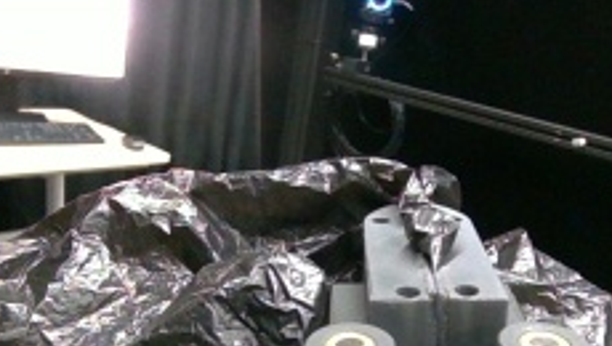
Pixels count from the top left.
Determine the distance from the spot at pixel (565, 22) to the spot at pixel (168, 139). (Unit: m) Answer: 1.62
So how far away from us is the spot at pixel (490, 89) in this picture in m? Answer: 1.25
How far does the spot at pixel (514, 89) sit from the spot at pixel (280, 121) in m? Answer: 0.60
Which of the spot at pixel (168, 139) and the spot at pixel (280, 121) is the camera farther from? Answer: spot at pixel (168, 139)
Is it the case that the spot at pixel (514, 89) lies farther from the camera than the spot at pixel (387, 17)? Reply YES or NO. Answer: NO
